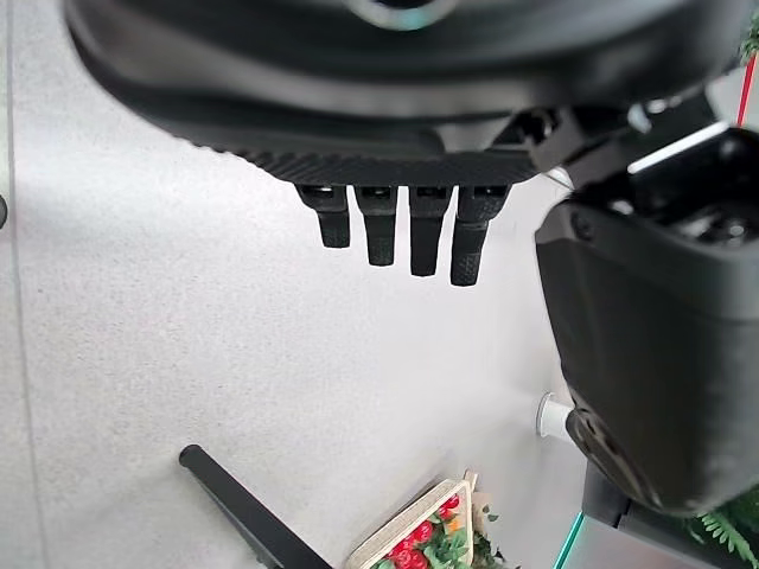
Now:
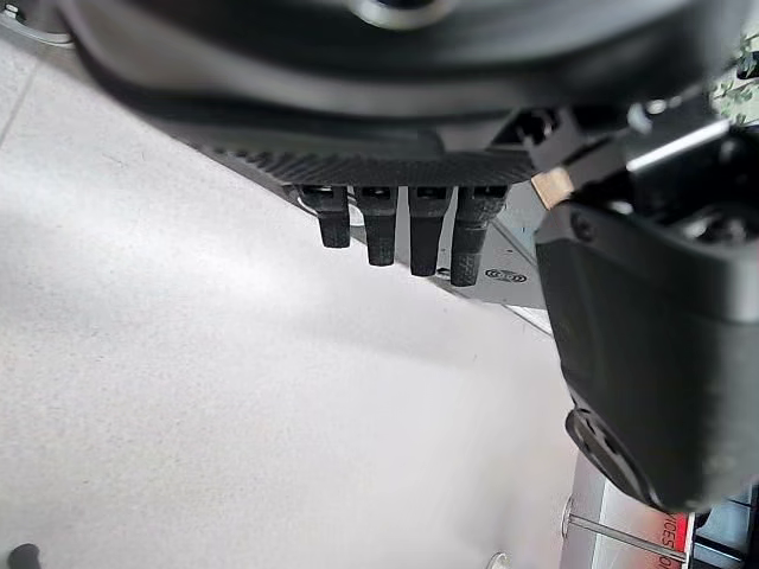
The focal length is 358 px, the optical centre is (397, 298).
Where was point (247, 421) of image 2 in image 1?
[337, 314]
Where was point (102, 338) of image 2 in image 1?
[198, 254]
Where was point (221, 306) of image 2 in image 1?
[289, 206]
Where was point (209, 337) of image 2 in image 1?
[286, 239]
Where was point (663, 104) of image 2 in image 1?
on the gripper
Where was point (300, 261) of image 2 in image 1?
hidden
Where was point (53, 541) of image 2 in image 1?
[216, 436]
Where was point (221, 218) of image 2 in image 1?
hidden
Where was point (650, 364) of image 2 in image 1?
on the gripper
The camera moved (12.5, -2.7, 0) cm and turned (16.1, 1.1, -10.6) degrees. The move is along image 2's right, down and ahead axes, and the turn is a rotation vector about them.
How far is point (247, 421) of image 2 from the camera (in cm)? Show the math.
In image 1: (337, 314)
Lens distortion: small
Corrected for the turn = (337, 314) rotated by (-16.1, -1.1, 10.6) degrees = (315, 406)
Parallax in x = 315 - 247 = 68 px
Pixels from centre = 315 - 397 = -82 px
Depth = (focal length · move right - pixels from centre · move ahead) / parallax = (358 · 12.5 - (-82) · 0) / 68 = (4475 - 0) / 68 = 4475 / 68 = 65.8 cm
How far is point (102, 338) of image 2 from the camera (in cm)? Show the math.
In image 1: (198, 254)
Lens distortion: small
Corrected for the turn = (198, 254) rotated by (-16.1, -1.1, 10.6) degrees = (193, 318)
Parallax in x = 193 - 102 = 91 px
Pixels from centre = 193 - 397 = -204 px
Depth = (focal length · move right - pixels from centre · move ahead) / parallax = (358 · 12.5 - (-204) · 0) / 91 = (4475 - 0) / 91 = 4475 / 91 = 49.2 cm
